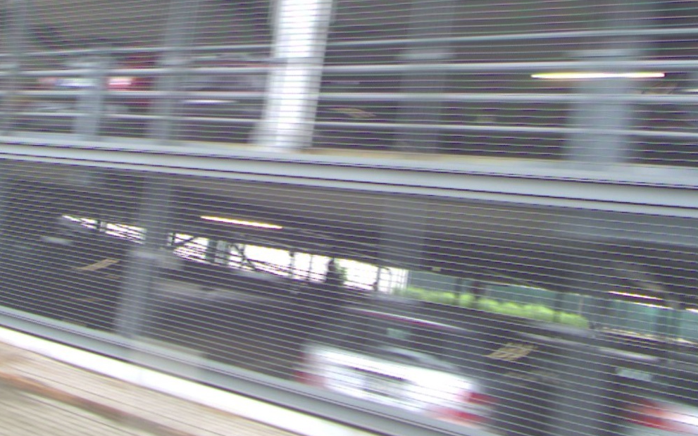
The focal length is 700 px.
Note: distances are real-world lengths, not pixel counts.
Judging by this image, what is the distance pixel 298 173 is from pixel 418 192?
106 centimetres

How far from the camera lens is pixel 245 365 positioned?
1051cm

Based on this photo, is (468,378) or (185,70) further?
(185,70)

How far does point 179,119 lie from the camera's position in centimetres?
649

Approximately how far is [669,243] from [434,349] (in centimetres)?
175

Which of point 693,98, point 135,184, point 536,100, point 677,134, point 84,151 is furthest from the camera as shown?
point 135,184

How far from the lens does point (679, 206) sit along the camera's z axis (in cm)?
463

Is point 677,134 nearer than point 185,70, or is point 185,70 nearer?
point 677,134

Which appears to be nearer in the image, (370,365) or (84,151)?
(370,365)

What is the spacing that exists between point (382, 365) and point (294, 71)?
250 centimetres

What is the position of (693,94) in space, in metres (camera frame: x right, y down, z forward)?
(2.18, -0.76, 4.76)

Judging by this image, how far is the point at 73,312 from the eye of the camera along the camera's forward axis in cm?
667

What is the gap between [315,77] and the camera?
19.3ft

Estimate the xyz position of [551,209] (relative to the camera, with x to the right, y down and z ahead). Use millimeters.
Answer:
(1409, -52, 5100)

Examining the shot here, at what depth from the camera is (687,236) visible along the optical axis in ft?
16.1

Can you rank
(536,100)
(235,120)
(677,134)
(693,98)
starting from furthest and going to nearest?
(235,120) > (677,134) > (536,100) > (693,98)

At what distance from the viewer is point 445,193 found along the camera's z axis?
17.1ft

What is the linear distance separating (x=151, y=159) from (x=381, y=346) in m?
2.83

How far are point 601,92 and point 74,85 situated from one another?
6.32m

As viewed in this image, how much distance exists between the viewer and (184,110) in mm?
6454

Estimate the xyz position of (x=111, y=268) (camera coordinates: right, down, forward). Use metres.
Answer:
(-2.32, 0.48, 6.56)

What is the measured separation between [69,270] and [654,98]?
17.6 feet

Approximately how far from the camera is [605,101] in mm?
4977
